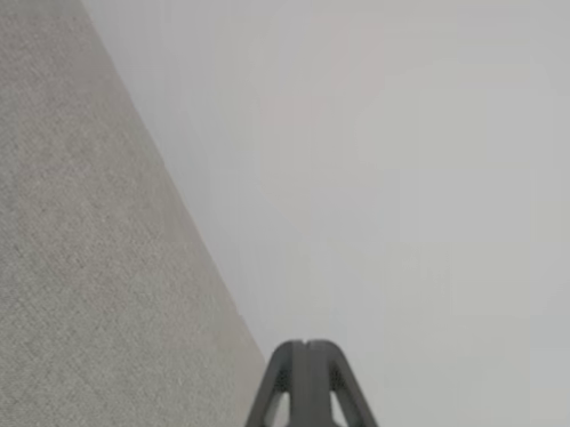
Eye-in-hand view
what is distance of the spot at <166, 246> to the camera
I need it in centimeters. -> About 36.5 cm
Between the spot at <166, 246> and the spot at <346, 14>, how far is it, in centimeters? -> About 27.4 cm
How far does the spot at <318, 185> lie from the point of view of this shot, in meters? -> About 0.586 m
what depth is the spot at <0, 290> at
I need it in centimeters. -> About 21.0 cm
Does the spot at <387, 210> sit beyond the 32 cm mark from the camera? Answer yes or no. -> Yes
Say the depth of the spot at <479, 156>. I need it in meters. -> About 0.549 m
